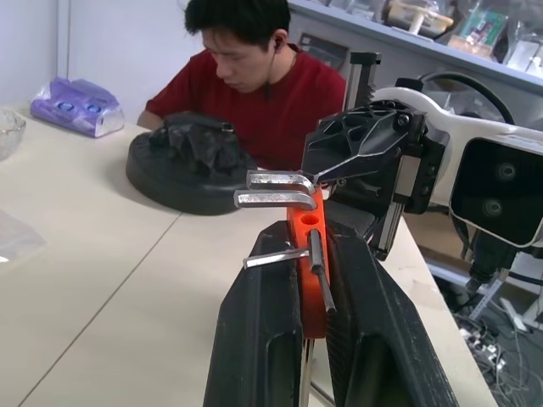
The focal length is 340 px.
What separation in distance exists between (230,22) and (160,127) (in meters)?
0.278

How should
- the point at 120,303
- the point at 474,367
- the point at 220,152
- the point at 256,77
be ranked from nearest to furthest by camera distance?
the point at 120,303 → the point at 474,367 → the point at 220,152 → the point at 256,77

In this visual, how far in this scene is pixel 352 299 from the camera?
2.47 inches

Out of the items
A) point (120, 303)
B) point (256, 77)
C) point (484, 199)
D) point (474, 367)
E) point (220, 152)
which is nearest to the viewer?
point (484, 199)

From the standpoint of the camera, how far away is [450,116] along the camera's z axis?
0.483ft

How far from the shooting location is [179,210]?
17.73 inches

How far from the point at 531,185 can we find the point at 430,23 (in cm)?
146.4

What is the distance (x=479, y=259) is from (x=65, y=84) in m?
0.657

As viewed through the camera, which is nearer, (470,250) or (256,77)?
(470,250)

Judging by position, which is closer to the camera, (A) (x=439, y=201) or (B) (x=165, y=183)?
(A) (x=439, y=201)

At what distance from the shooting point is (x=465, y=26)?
4.297 feet

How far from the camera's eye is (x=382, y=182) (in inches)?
6.13

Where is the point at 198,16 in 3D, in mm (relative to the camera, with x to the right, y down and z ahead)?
(-134, -346, 606)

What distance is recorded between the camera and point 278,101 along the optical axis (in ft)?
2.630

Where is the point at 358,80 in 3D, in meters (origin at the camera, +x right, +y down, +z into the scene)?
(0.044, -0.064, 0.171)

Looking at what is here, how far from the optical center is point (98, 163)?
0.493 meters

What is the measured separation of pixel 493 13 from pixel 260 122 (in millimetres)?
1135

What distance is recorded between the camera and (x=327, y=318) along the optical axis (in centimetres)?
7.0

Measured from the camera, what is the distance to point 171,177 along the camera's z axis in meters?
0.435

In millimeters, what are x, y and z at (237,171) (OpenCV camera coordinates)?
(-49, -49, 488)

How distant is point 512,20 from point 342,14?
25.68 inches

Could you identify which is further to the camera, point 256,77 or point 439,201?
point 256,77

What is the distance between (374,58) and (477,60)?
1462 millimetres
